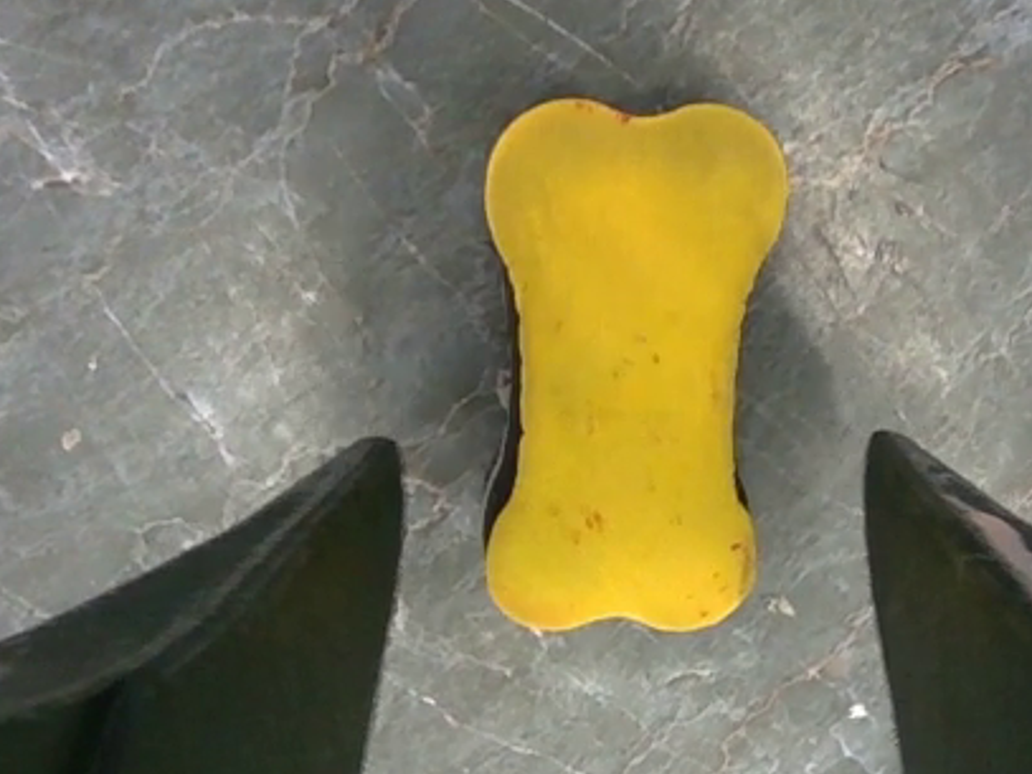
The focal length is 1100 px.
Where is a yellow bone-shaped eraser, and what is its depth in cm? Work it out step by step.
Location: (622, 361)
Edges: (636, 118), (636, 623)
Size in pixels = 623 - 118 = 505 px
Physical size ≈ 6.8 cm
Distance from the camera = focal length · physical size / size in pixels = 1100 · 6.8 / 505 = 14.8 cm
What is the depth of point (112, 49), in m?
0.143
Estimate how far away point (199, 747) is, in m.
0.079
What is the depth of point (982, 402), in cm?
16.6
